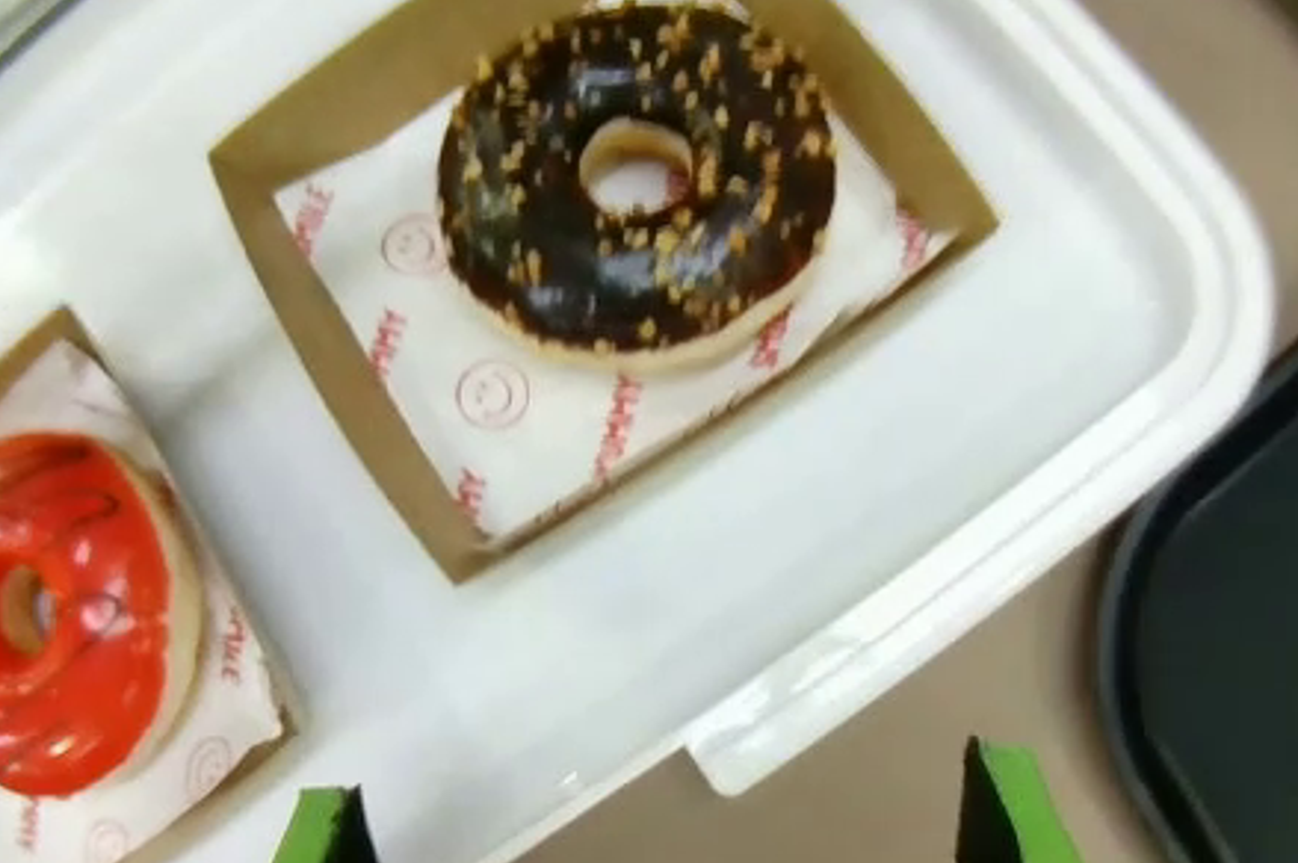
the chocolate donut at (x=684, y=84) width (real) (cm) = 8.9
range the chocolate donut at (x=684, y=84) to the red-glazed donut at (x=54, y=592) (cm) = 19.1
